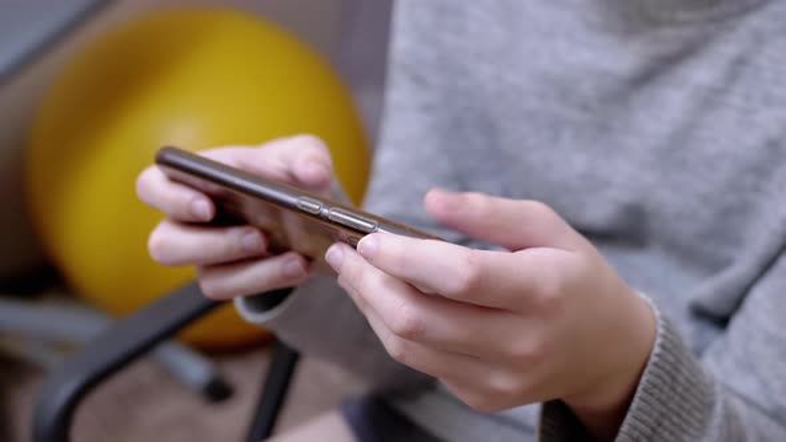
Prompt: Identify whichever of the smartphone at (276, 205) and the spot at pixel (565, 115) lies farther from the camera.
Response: the spot at pixel (565, 115)

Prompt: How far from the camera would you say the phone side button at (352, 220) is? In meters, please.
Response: roughly 0.416 m

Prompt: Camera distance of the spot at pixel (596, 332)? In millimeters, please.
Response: roughly 449 mm

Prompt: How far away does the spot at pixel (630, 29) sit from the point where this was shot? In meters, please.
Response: roughly 0.620 m

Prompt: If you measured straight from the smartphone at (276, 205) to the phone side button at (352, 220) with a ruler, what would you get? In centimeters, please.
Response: roughly 4.6 cm

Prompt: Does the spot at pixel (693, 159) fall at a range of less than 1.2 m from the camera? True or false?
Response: true

